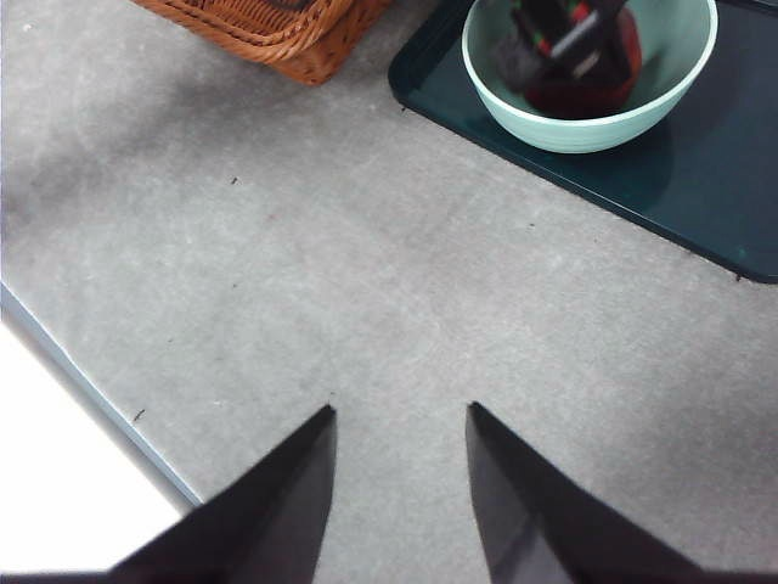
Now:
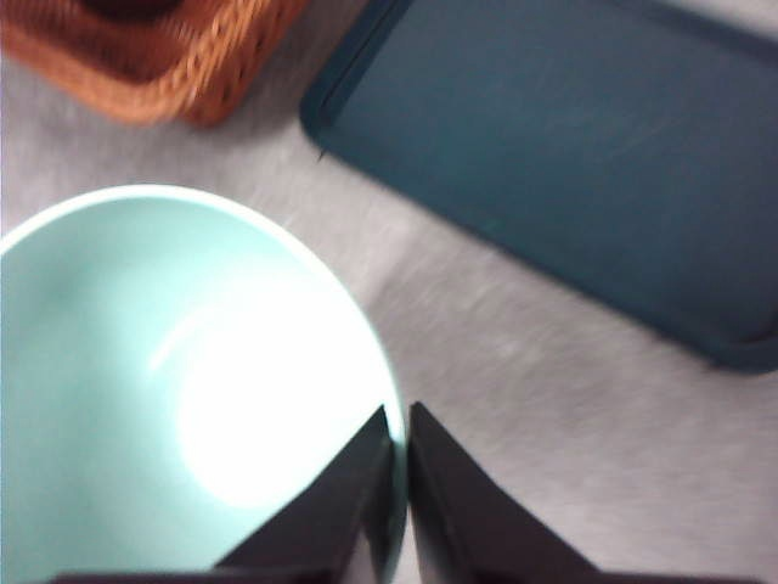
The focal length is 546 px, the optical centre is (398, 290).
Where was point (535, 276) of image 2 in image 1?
[586, 202]
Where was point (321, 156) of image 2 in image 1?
[404, 108]
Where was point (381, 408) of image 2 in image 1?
moved
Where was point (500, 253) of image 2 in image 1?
[555, 184]
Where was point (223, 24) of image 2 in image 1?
out of view
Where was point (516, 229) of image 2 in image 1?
[570, 163]
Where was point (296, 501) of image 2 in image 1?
on the gripper
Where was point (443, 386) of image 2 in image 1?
[498, 289]
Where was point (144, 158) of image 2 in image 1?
[257, 111]
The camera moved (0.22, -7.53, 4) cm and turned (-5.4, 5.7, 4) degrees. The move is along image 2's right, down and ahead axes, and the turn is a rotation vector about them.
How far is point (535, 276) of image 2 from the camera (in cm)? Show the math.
Match in image 1: (586, 202)
Lens distortion: small
With the camera's turn undone = (586, 202) rotated by (5.4, -5.7, -4) degrees = (522, 140)
Parallax in y = 140 - 276 = -136 px
Pixels from centre = 140 - 290 = -150 px
Depth = (focal length · move down - pixels from centre · move ahead) / parallax = (546 · (-7.53) - (-150) · 4) / (-136) = (-4111.38 - (-600)) / (-136) = -3511.38 / (-136) = 25.8 cm
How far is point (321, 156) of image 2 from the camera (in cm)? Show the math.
Match in image 1: (404, 108)
Lens distortion: small
With the camera's turn undone = (404, 108) rotated by (5.4, -5.7, -4) degrees = (334, 50)
Parallax in y = 50 - 156 = -106 px
Pixels from centre = 50 - 290 = -240 px
Depth = (focal length · move down - pixels from centre · move ahead) / parallax = (546 · (-7.53) - (-240) · 4) / (-106) = (-4111.38 - (-960)) / (-106) = -3151.38 / (-106) = 29.7 cm
